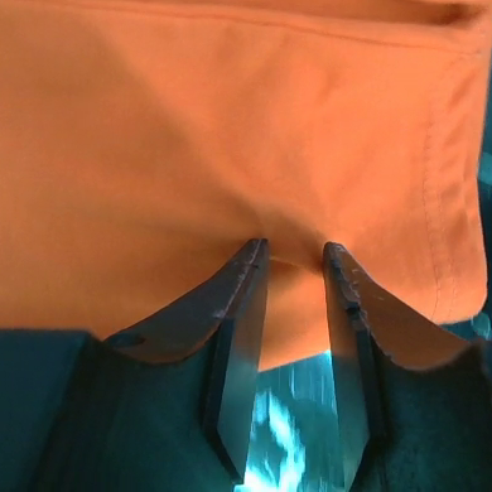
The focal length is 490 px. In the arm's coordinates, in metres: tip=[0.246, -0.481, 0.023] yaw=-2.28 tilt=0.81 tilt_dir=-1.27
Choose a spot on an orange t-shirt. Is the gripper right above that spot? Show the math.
Orange t-shirt: at (149, 78)
Going straight down, the gripper lands at: (285, 253)
Gap right in the picture ≈ -0.038 m
Gap up in the picture ≈ 0.052 m
Picture right, in the arm's axes = (cos(yaw), sin(yaw)) = (cos(-2.28), sin(-2.28)) = (-0.651, -0.759)
Picture up, in the arm's axes = (-sin(yaw), cos(yaw)) = (0.759, -0.651)
Move = gap right × picture right + gap up × picture up = -0.038 × (-0.651, -0.759) + 0.052 × (0.759, -0.651) = (0.064, -0.005) m
New position = tip + move = (0.246, -0.481) + (0.064, -0.005) = (0.310, -0.486) m
Distance to move = √(0.064² + (-0.005)²) = 0.064 m
Lined up (within 0.02 m)? 0.064 ≥ 0.02, so no
